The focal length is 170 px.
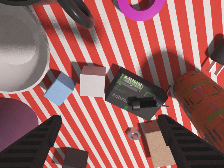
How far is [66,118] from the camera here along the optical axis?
0.276 metres

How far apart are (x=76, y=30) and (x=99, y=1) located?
0.149ft

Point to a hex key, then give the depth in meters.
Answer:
(167,92), 0.251 meters

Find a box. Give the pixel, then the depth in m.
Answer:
[133,90], 0.222 m

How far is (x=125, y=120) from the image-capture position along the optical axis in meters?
0.278

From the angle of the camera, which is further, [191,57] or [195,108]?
[191,57]

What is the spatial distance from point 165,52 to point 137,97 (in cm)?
7.3

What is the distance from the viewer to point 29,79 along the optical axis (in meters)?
0.220

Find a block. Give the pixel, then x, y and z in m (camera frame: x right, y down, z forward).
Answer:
(92, 81), at (-0.024, -0.003, 0.211)

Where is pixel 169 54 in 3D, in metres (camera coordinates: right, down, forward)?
(0.079, -0.040, 0.227)

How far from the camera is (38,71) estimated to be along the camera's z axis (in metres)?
0.217

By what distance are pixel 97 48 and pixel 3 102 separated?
0.162 metres

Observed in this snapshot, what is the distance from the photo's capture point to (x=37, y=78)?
21.0cm

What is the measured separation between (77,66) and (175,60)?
0.138 meters

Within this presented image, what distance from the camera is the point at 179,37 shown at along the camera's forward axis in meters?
0.217

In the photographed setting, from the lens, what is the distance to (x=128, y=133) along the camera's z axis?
0.926ft

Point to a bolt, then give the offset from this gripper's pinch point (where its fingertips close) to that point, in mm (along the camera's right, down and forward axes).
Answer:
(142, 104), offset (42, 1, 93)

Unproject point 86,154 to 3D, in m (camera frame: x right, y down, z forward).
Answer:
(-0.047, 0.128, 0.301)

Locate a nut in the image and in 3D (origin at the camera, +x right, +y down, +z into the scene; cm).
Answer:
(134, 135), at (4.0, 9.0, 28.7)

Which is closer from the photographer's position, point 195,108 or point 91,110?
point 195,108

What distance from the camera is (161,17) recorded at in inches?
8.13

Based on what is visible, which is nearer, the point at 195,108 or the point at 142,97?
the point at 195,108

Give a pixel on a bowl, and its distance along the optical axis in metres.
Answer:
(21, 50), 0.220 metres
